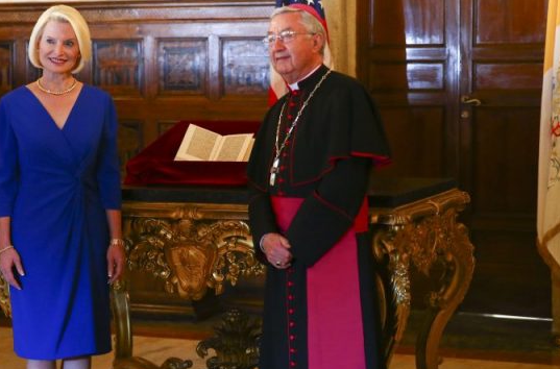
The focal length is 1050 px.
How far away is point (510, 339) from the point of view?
6.94 metres

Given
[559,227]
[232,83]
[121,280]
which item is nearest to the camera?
[121,280]

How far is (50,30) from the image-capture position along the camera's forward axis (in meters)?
3.78

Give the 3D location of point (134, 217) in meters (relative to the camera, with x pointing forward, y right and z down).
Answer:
(4.34, -0.60, 0.14)

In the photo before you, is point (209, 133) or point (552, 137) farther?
point (552, 137)

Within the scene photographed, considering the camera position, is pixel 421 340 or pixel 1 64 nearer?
pixel 421 340

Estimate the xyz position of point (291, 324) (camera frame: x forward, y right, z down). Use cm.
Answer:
(368, 4, 49)

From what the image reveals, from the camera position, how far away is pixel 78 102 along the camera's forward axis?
3.84 m

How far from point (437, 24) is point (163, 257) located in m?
3.94

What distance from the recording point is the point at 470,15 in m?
7.54

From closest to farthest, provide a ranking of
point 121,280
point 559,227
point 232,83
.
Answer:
point 121,280, point 559,227, point 232,83

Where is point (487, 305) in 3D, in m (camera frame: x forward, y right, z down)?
(7.61, 1.50, 0.88)

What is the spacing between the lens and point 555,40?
21.7 feet

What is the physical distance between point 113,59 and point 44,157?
14.5 ft

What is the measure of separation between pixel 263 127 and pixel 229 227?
554mm

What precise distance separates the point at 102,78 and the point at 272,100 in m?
1.79

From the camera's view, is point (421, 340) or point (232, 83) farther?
point (232, 83)

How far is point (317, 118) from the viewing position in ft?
11.9

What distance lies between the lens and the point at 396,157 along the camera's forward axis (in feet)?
25.7

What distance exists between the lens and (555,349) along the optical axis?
21.7 feet

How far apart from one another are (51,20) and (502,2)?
14.6 feet

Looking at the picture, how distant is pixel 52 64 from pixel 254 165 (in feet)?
2.67

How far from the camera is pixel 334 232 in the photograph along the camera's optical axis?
3547 mm
